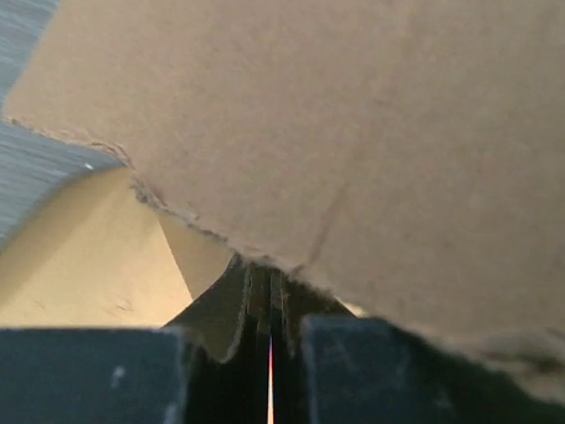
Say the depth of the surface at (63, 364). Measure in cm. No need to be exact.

3 cm

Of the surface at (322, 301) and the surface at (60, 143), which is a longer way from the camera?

The surface at (60, 143)

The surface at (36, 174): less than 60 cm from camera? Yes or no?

Yes

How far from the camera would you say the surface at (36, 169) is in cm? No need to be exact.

25 cm

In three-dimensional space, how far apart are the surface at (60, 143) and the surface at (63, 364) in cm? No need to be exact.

25 cm

